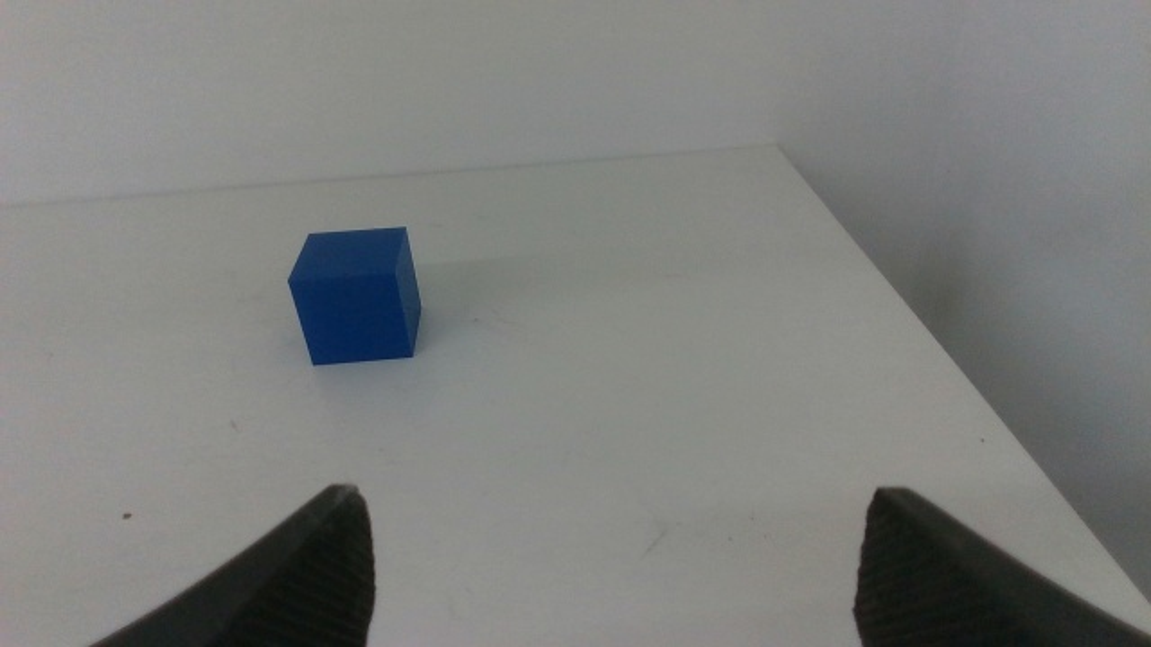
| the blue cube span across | 6.1 centimeters |
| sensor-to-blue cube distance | 39.2 centimeters |
